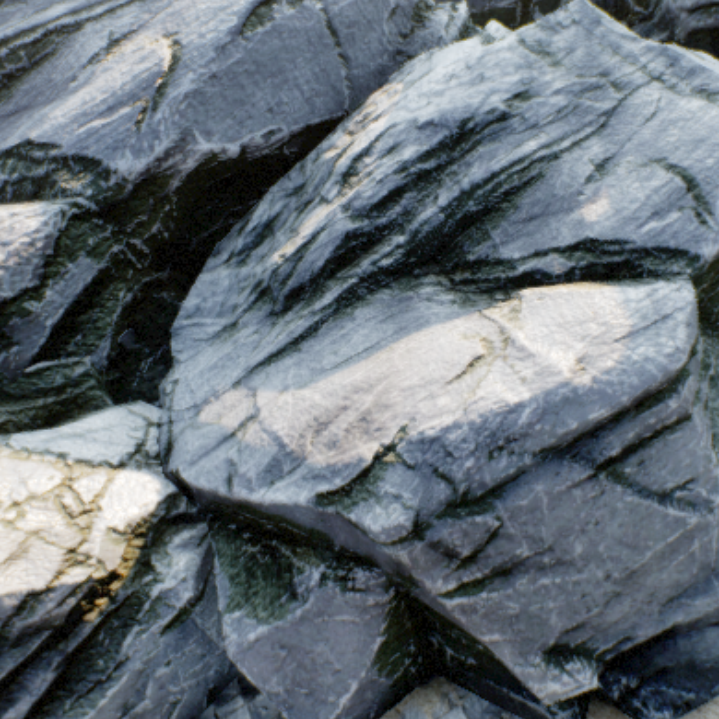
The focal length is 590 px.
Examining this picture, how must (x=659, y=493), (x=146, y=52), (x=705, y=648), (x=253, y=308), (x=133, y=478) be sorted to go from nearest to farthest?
1. (x=659, y=493)
2. (x=705, y=648)
3. (x=133, y=478)
4. (x=253, y=308)
5. (x=146, y=52)

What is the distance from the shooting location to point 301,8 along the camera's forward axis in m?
7.40

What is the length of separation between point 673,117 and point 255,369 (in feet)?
14.9

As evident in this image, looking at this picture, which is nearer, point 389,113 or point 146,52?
point 389,113

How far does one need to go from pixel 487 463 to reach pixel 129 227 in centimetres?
541

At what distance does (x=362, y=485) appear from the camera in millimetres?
4139

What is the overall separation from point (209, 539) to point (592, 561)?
3.30 meters

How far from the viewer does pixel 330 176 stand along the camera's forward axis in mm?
6741

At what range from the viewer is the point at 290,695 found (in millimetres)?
4710

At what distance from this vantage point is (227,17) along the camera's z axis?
734 centimetres

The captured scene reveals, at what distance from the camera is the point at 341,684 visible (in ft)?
15.2

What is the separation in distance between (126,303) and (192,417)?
2.36 m

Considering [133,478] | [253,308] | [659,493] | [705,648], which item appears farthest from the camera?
[253,308]

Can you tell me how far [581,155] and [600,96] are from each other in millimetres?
828

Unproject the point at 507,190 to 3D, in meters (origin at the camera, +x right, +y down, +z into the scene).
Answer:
(1.44, -1.65, 5.49)

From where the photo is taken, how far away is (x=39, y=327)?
6456 millimetres

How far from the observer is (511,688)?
4642 mm

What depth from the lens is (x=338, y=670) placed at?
4.62 meters

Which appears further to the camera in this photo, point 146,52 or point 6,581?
point 146,52

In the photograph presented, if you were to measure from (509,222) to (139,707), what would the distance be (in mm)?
5077

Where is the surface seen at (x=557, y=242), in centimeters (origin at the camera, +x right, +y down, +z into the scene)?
(169, -101, 485)

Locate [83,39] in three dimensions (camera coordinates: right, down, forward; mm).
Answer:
(-4273, -4983, 8763)

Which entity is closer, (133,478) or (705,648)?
(705,648)
